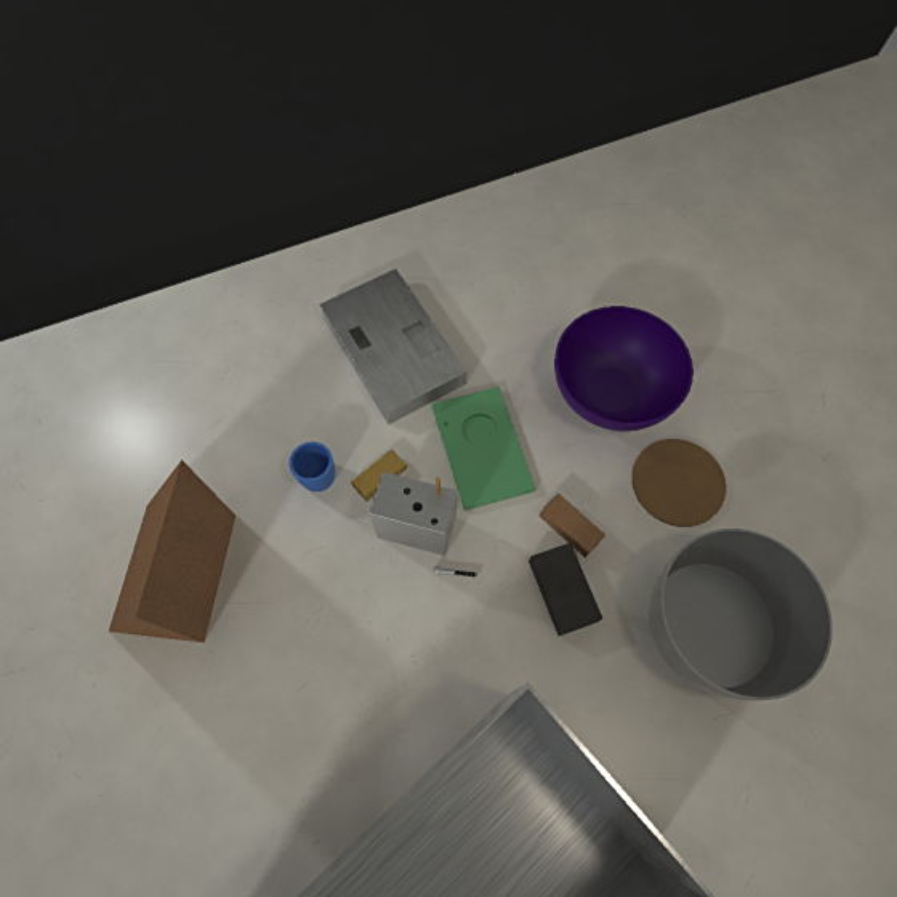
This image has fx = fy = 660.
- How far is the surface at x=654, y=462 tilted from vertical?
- ~90 degrees.
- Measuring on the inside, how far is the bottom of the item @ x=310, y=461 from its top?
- ~1.4 inches.
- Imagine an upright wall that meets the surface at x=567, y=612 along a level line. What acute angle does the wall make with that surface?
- ~90 degrees.
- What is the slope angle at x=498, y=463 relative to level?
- ~0 degrees.
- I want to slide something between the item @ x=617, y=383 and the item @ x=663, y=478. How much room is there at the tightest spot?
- ~1.0 inches.
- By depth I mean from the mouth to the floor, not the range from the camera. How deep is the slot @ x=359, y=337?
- ~0.9 inches.
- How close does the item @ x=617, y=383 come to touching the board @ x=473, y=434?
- ~2.3 inches.
